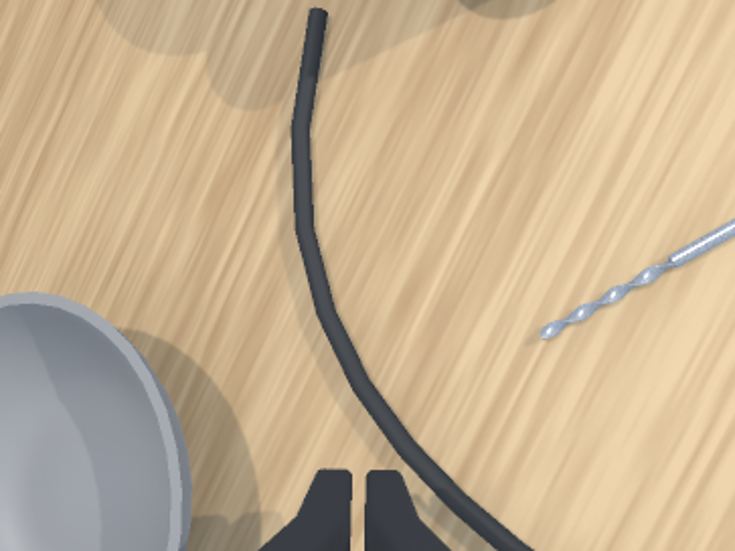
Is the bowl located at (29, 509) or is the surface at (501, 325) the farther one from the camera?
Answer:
The bowl located at (29, 509) is further away.
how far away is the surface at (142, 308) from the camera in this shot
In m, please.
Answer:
About 0.215 meters from the camera.
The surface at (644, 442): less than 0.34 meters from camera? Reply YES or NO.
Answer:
YES
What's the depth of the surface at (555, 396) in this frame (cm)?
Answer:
16.5 centimeters, roughly.
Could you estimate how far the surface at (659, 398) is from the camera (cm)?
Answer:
Its depth is about 15.6 centimeters.
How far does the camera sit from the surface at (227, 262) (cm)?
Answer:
It's roughly 20.5 centimeters from the lens.
